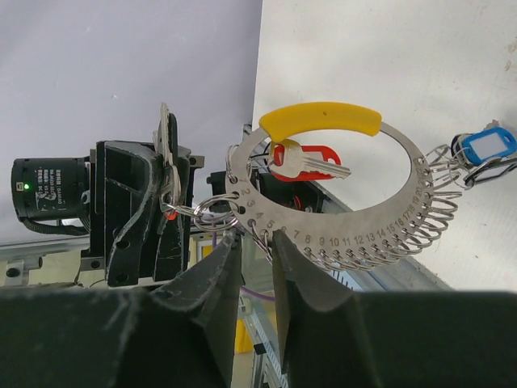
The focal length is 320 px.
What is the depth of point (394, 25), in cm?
33.1
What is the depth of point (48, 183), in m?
0.259
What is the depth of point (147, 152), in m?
0.188
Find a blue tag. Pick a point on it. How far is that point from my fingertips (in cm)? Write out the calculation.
Where the fingertips would meet: pixel (256, 233), depth ≈ 14.9 cm
Blue tag: pixel (494, 141), depth ≈ 22.9 cm
Forward = object depth − fingertip depth = 22.9 − 14.9 = 8.0 cm
Right of the fingertips ≈ 17.4 cm
Down from the fingertips ≈ -5.8 cm
Total distance = √(forward² + right² + down²) = √(8.0² + 17.4² + (-5.8)²) = 20.0 cm
